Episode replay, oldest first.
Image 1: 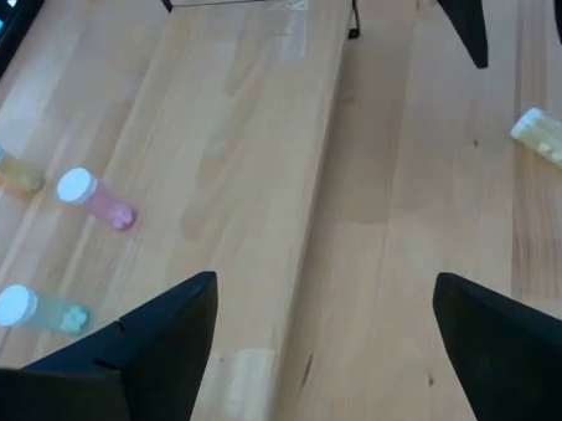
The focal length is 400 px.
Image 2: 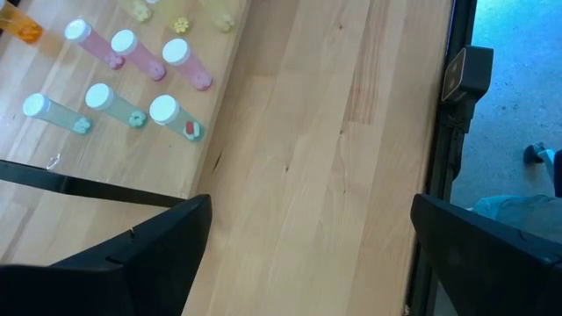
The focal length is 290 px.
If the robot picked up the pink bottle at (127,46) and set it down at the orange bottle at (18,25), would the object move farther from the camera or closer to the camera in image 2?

Farther

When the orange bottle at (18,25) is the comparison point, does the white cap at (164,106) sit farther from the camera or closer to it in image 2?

Closer

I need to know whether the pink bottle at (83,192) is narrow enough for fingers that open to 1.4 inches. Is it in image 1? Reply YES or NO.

YES

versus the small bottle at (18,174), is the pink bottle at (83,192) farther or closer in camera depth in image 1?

Closer

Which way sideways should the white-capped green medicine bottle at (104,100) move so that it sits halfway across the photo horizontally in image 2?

Right

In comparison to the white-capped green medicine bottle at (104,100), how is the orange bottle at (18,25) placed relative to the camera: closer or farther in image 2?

Farther

